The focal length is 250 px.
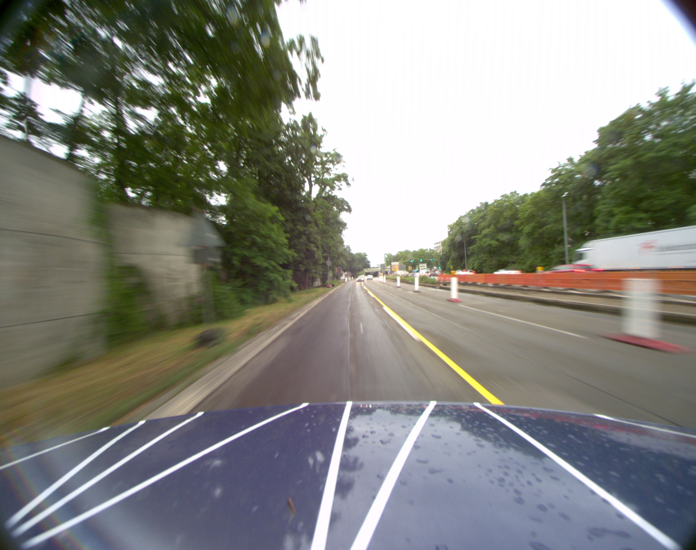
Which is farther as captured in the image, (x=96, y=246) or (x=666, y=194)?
(x=666, y=194)

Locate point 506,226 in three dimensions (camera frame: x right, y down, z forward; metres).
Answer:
(30.21, -9.24, 47.04)

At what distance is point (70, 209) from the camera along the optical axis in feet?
16.2

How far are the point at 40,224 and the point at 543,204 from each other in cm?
4836

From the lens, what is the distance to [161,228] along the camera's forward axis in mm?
8092

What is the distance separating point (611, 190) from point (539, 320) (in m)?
26.9

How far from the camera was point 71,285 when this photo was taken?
482cm

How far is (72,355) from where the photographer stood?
4.70 metres

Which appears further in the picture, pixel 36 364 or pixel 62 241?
pixel 62 241

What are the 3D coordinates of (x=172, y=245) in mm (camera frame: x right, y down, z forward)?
(-5876, -977, 8391)

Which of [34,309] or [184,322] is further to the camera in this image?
[184,322]

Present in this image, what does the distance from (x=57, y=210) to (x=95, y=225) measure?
0.98m

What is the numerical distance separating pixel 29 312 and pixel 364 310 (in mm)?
9655

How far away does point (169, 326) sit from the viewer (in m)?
8.02

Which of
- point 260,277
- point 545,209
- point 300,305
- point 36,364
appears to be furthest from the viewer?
point 545,209

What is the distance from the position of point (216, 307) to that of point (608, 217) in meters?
34.7

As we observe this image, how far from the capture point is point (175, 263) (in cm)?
847

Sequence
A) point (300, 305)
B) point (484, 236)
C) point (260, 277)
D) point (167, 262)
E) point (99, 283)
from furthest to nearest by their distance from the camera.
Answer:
1. point (484, 236)
2. point (260, 277)
3. point (300, 305)
4. point (167, 262)
5. point (99, 283)

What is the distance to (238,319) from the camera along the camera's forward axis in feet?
30.2

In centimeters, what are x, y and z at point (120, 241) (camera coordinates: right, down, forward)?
(-653, -96, 721)

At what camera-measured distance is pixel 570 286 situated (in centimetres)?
1519

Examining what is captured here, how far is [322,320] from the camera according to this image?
9436mm

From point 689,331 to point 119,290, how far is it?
556 inches
